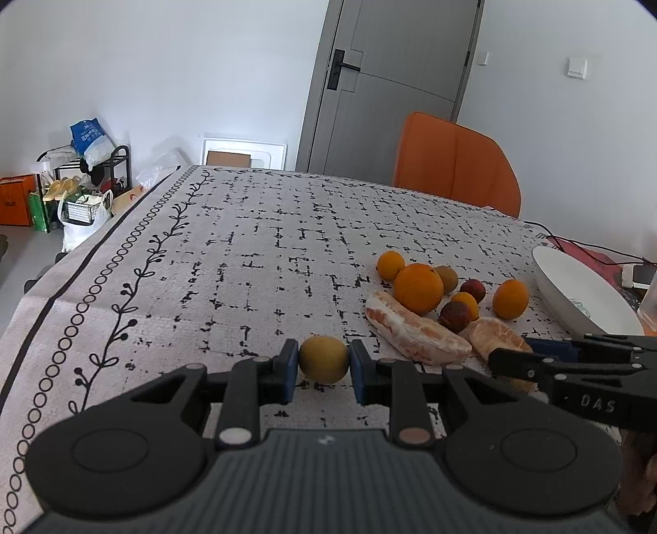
Say the depth of pixel (433, 31). (Unit: meters) Tell me briefly.
Approximately 1.251 metres.
Tell me the distance between the camera and the orange chair seen at (456, 164). (Unit: meters) Tell me briefly.
The orange chair seen at (456, 164) sits about 0.807 metres away.
From the camera, how far is the grey door seen at (390, 82) in meters? Tell me briefly.
It's roughly 1.433 metres from the lens.
Depth to the small yellow-green round fruit seen at (323, 364), please. (Unit: meters) Tell me briefly.
I'd estimate 0.134 metres.
farther from camera: pixel (545, 219) than pixel (196, 99)? Answer yes or no.
No
Which sits further from the lens, the plate seen at (575, 288) or pixel (113, 213)? Tell me briefly.
Farther: pixel (113, 213)
